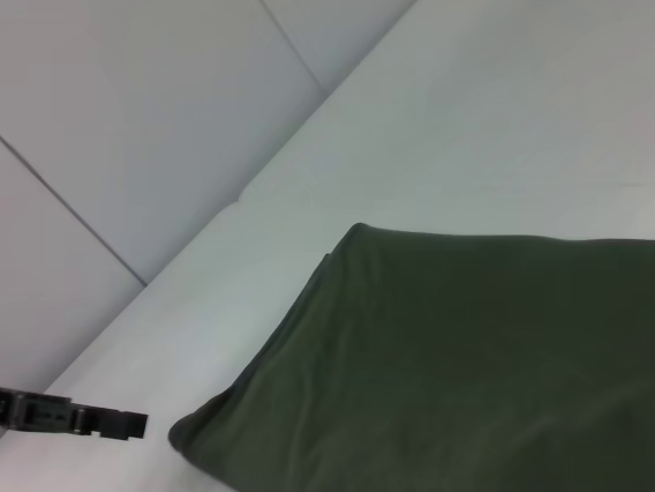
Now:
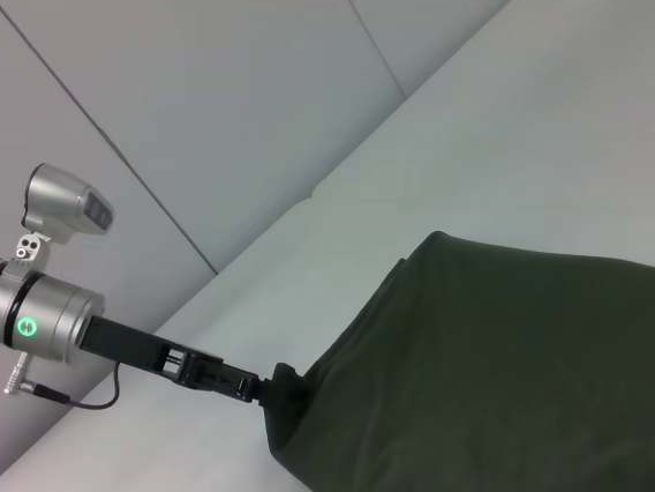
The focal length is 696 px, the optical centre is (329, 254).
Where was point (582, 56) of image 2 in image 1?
[493, 42]
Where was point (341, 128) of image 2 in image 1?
[264, 129]
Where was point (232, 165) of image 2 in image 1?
[152, 173]
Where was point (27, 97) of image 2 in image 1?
out of view
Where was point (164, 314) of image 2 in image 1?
[91, 332]
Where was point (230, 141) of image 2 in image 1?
[148, 148]
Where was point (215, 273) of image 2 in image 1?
[143, 285]
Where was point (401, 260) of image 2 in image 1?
[326, 255]
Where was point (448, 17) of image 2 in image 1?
[363, 14]
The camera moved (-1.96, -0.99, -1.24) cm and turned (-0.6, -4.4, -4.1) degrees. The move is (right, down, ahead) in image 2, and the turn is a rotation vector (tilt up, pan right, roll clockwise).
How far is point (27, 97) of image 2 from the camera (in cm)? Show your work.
Same point in image 1: out of view, so can't triangulate
Depth by eye ≈ 78.8 cm
